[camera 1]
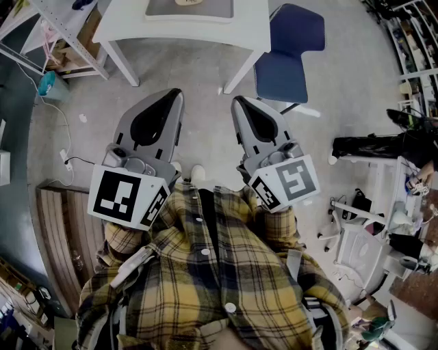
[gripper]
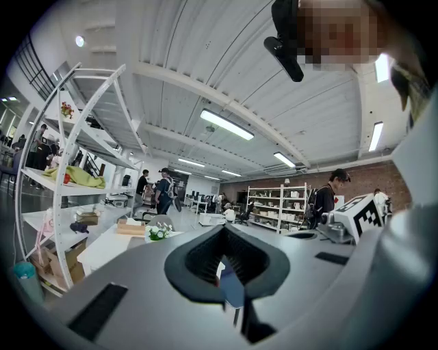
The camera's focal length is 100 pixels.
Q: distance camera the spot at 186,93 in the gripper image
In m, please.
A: Approximately 1.62 metres.
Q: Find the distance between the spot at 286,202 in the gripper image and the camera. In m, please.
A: Approximately 3.85 metres.
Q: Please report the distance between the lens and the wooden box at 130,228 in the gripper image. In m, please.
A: Approximately 0.61 metres.
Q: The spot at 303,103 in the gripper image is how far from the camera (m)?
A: Approximately 1.35 metres.
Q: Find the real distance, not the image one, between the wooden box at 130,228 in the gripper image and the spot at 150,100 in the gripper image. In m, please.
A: Approximately 2.54 metres.
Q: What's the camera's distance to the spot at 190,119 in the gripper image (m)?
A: Approximately 2.37 metres.
